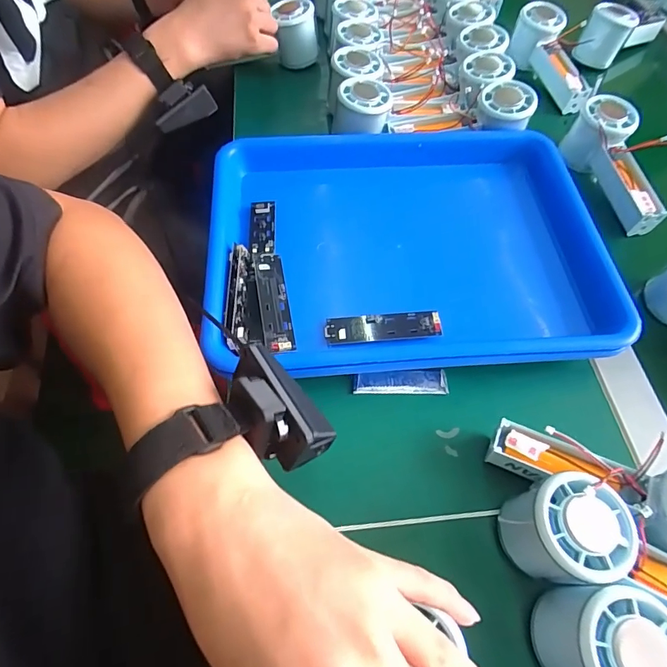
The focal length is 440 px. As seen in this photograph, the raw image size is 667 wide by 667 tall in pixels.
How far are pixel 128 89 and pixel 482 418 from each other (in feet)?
1.555

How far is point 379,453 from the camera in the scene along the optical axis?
12.87 inches

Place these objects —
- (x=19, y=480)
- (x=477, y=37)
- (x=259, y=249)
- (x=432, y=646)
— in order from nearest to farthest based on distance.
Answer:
1. (x=432, y=646)
2. (x=19, y=480)
3. (x=259, y=249)
4. (x=477, y=37)

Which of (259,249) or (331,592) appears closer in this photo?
(331,592)

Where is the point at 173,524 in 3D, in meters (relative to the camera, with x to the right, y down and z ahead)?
(-0.070, 0.083, 0.192)

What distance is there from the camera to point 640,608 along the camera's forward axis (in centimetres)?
22.7

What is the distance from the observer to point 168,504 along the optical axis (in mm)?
195

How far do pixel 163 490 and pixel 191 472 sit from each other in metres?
0.014

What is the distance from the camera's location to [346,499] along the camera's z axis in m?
0.308

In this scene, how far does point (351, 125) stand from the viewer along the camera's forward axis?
18.16 inches

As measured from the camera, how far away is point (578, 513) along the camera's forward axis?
25.0cm

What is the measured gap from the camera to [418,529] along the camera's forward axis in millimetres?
301

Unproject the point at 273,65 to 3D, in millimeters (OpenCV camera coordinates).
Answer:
(-80, -357, 588)

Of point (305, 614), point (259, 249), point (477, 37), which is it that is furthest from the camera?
point (477, 37)

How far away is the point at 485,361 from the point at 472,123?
0.916 ft

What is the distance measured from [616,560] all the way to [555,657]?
0.067 m

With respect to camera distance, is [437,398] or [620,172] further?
[620,172]

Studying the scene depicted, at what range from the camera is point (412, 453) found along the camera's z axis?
0.328 m

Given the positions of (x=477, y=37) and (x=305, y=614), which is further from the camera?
(x=477, y=37)

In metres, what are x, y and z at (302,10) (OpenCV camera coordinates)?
(-0.037, -0.384, 0.524)

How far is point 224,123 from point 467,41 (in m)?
0.307

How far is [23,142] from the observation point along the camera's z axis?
45.3 cm

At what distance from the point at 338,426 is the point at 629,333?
23.1 centimetres
